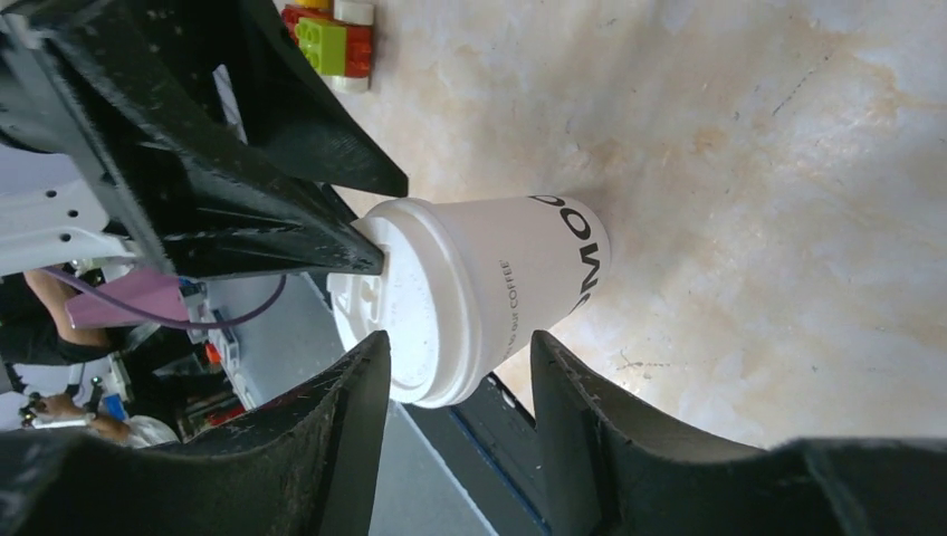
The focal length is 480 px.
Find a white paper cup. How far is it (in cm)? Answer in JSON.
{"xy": [498, 261], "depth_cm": 18.5}
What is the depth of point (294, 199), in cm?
17.0
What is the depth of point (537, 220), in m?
0.22
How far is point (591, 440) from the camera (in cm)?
7.5
